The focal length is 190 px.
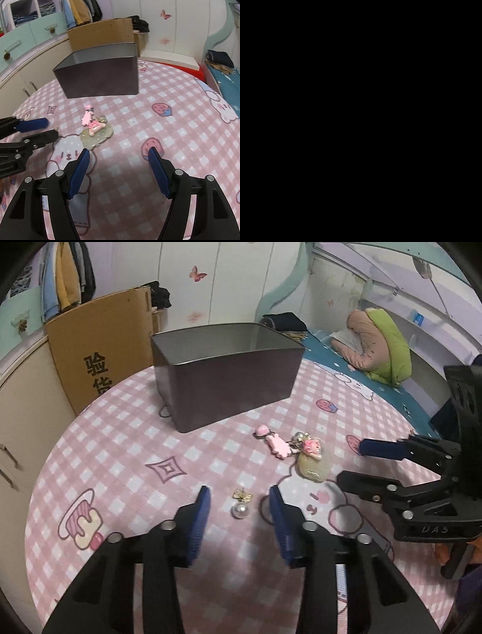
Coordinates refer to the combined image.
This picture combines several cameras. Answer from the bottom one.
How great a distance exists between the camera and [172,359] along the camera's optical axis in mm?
194

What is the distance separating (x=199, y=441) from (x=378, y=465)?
0.635 feet

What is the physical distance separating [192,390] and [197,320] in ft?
4.625

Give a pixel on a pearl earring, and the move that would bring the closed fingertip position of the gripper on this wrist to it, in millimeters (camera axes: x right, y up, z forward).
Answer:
(241, 507), offset (0, -10, -3)

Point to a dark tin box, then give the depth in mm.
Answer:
[225, 380], 148 mm

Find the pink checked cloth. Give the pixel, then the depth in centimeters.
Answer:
(126,447), 14.6 centimeters

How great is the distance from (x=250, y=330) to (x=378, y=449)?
0.217 metres

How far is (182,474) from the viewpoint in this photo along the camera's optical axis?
0.454 ft

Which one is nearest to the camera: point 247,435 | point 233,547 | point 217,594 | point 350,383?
point 217,594

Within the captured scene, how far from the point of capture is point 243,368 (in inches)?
5.83

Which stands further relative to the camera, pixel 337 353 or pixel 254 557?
pixel 337 353

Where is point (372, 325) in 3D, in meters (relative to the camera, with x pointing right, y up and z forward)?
(0.992, 0.908, 0.944)

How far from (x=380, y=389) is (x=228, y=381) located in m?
1.364

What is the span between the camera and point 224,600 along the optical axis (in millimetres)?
84

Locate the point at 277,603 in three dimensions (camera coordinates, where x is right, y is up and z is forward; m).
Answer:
(0.022, -0.101, 0.085)

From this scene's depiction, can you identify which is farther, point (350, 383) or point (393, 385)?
point (393, 385)

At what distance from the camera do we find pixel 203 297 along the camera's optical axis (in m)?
1.042

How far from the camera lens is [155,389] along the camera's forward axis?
8.05 inches

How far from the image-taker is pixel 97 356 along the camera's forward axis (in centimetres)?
52.0

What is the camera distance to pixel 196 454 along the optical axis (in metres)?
0.152
